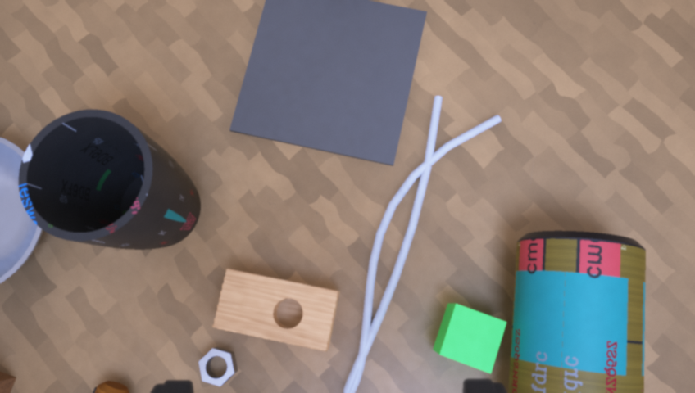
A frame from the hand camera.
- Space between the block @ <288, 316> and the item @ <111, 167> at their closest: 0.034 meters
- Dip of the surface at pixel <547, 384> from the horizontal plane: 42 degrees
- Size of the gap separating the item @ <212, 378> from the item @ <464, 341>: 0.118 meters
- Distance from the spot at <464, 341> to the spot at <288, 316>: 0.104 meters
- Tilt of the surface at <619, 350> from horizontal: 15 degrees
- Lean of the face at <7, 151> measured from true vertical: 29 degrees
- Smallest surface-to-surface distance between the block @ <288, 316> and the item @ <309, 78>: 0.085 meters
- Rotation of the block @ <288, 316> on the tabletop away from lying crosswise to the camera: 11 degrees
